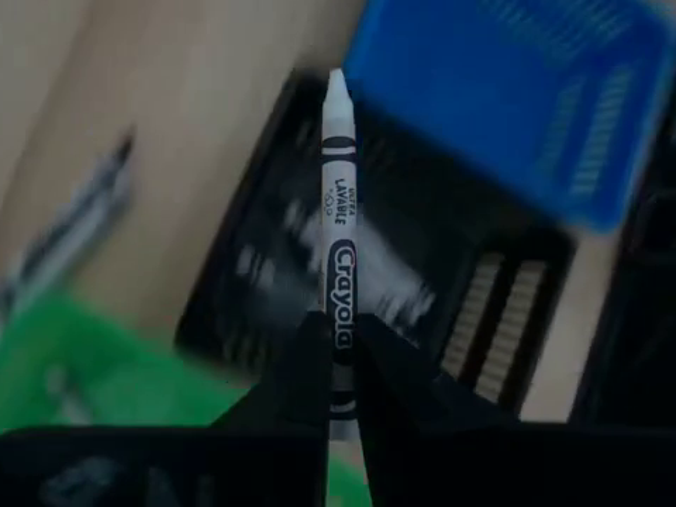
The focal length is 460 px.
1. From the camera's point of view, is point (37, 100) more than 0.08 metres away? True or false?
True
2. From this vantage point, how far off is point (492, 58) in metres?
It's about 0.265 metres away.
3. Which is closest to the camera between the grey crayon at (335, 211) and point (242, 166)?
The grey crayon at (335, 211), I think.
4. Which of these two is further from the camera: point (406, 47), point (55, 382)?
I'd go with point (406, 47).
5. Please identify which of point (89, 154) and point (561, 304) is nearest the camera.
I'd say point (89, 154).
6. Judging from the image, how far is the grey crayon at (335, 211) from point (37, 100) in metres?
Looks like 0.145 metres.
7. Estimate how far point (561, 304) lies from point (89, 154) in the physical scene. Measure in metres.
roughly 0.278 metres
